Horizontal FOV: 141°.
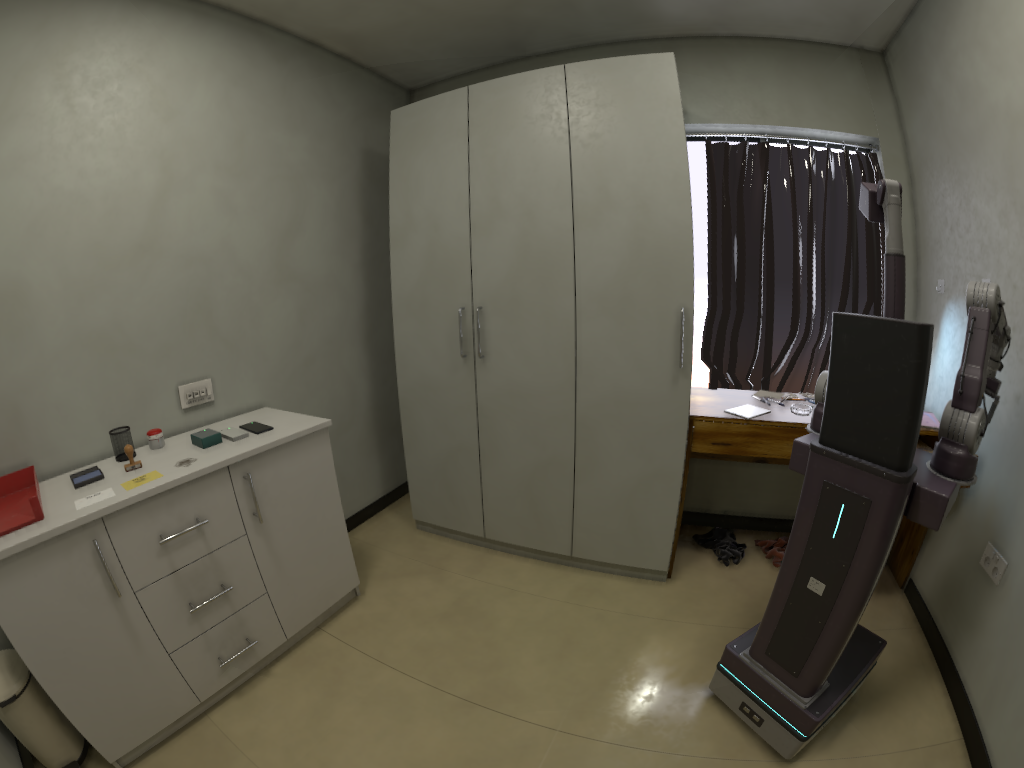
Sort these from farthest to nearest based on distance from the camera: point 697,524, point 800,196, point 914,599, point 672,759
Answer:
point 697,524 > point 800,196 > point 914,599 > point 672,759

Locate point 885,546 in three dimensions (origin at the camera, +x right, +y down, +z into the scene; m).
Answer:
(0.742, 0.323, 0.548)

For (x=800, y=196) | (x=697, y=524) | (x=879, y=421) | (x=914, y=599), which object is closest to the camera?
(x=879, y=421)

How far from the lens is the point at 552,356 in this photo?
1.586 metres

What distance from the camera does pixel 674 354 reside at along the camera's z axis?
139.3 cm

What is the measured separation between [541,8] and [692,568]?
268.6cm

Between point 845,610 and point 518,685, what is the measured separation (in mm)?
999

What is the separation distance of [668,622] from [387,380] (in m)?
1.893

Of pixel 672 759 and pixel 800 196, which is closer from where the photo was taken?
pixel 672 759

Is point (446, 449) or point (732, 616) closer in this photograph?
point (732, 616)

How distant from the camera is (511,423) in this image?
1.720m

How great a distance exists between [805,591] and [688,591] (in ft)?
2.926

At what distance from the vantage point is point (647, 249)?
1.354 meters

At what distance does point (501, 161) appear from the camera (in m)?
1.497

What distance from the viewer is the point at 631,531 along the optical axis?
5.229 ft

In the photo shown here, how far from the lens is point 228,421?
4.453 feet

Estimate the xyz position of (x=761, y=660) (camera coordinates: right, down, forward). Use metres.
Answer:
(0.674, 0.747, 0.811)

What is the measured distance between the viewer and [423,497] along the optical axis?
79.52 inches

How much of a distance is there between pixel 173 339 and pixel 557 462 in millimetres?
1578

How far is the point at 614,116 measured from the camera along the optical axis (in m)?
1.282

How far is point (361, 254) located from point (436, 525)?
58.14 inches

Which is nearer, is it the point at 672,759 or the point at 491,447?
the point at 672,759

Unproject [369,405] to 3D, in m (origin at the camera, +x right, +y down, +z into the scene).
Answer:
(-0.783, 0.118, 2.202)
